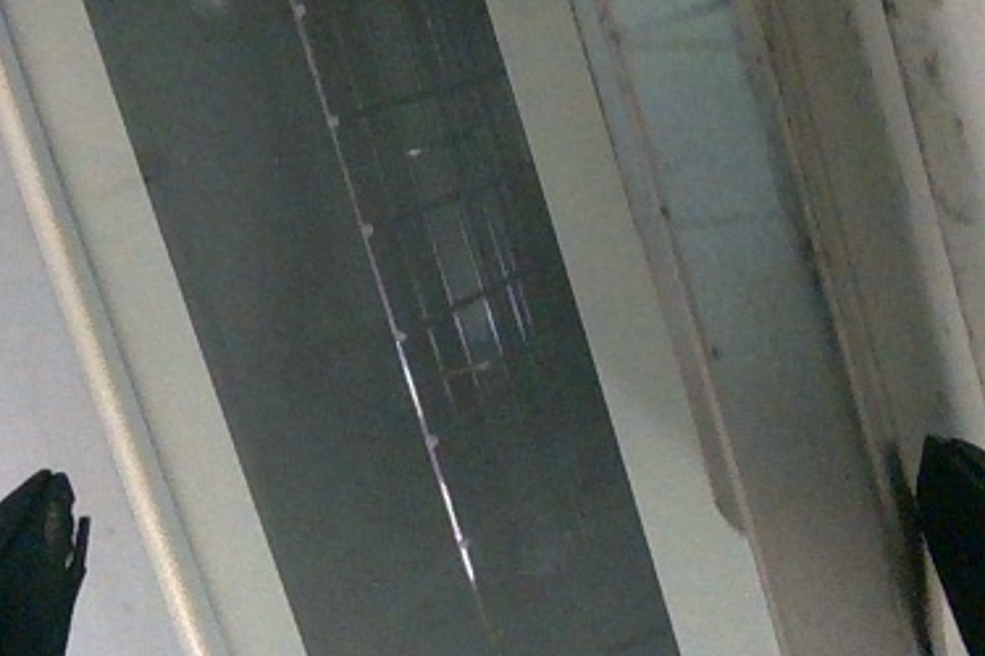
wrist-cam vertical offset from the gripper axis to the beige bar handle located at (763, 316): up by 1.9 centimetres
